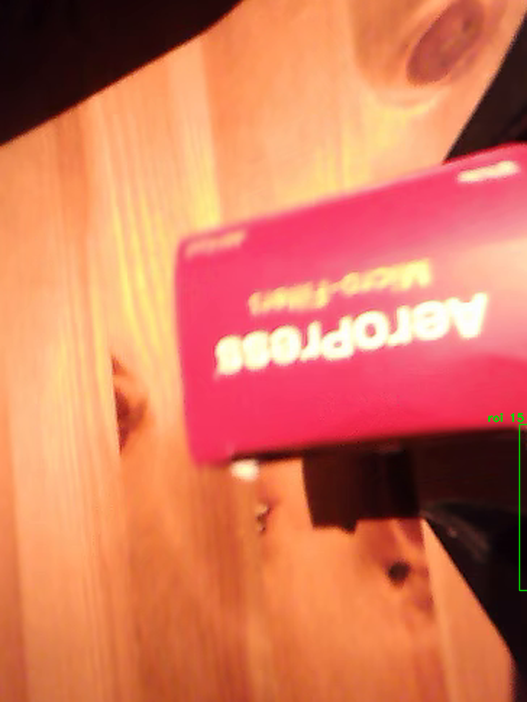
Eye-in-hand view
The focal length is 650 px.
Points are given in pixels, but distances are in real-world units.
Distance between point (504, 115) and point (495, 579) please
0.07 m

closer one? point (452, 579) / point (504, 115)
point (504, 115)

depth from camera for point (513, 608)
0.09 m

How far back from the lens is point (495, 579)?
0.09 m

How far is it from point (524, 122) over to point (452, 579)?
0.09 m

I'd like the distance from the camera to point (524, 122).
0.09 m

